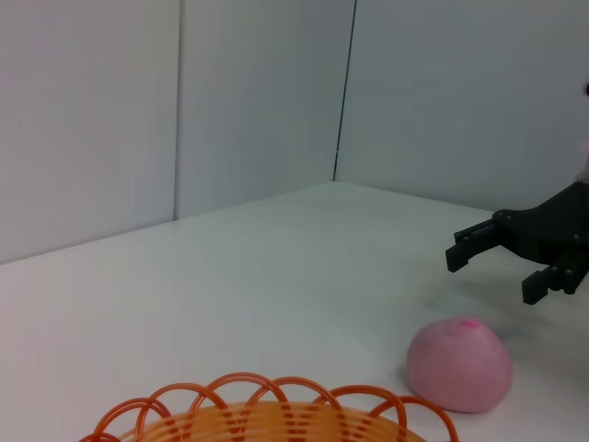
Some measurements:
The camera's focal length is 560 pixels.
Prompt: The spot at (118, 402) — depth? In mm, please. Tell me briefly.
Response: Approximately 321 millimeters.

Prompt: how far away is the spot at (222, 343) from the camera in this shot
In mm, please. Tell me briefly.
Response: About 394 millimeters.

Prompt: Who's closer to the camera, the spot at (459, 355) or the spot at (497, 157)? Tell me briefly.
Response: The spot at (459, 355), by the look of it.

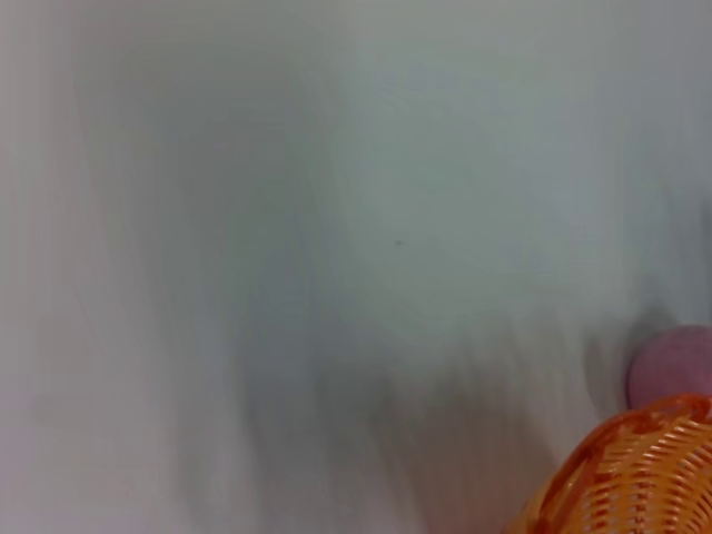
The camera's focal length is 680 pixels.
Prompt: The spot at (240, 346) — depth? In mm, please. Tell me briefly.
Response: Approximately 187 millimeters.

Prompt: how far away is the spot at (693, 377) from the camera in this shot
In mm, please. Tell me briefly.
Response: About 281 millimeters.

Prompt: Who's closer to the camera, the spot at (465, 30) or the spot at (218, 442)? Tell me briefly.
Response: The spot at (218, 442), by the look of it.

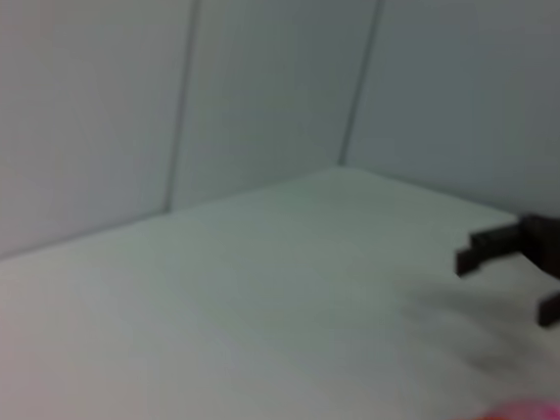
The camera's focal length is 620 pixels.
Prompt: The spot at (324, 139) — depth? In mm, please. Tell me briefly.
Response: Approximately 850 millimeters.

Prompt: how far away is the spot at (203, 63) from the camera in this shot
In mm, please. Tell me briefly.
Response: About 590 millimeters.

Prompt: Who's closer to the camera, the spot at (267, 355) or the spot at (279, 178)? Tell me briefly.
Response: The spot at (267, 355), by the look of it.

